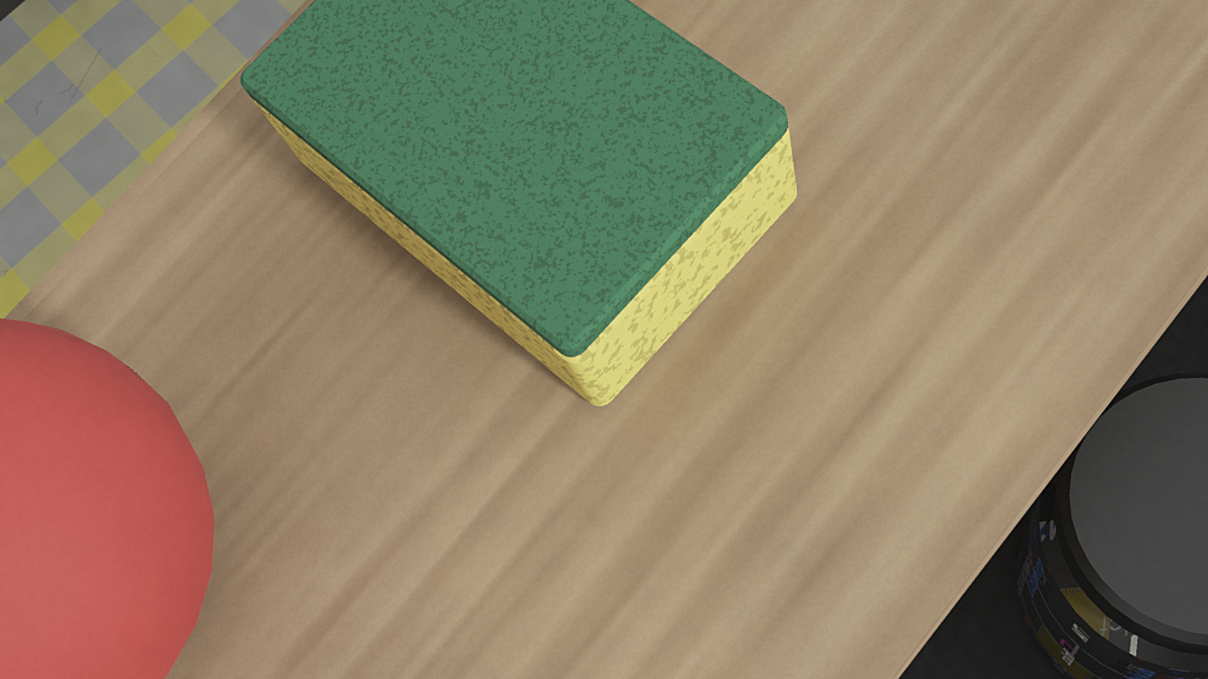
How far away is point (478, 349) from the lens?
0.304m

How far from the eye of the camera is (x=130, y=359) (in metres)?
0.318

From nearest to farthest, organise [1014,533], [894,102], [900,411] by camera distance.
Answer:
1. [900,411]
2. [894,102]
3. [1014,533]

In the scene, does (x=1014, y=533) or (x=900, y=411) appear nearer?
(x=900, y=411)

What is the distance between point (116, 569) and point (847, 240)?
0.153 meters

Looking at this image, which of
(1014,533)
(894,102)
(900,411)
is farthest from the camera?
(1014,533)

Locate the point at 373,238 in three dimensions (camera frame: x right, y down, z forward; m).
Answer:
(-0.050, -0.022, 0.318)

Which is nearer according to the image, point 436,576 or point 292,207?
point 436,576

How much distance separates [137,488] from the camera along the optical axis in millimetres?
247

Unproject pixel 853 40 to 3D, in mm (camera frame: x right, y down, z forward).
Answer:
(54, -64, 315)

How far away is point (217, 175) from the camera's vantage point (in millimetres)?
332

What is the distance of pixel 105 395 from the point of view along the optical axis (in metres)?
0.253

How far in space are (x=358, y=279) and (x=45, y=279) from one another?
2.92 inches

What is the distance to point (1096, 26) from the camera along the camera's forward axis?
306mm

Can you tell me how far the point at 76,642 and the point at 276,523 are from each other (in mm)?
65

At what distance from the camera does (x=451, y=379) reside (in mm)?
303

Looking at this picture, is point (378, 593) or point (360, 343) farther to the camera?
point (360, 343)

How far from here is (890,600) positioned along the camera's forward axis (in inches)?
10.65

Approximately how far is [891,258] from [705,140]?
4.9 cm

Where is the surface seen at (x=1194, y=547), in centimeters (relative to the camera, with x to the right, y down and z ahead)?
(12.7, 4.5, 31.6)

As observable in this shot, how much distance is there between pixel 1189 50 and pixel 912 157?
0.060 m

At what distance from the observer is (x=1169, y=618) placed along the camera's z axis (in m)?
0.311

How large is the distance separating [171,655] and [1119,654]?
0.687 ft
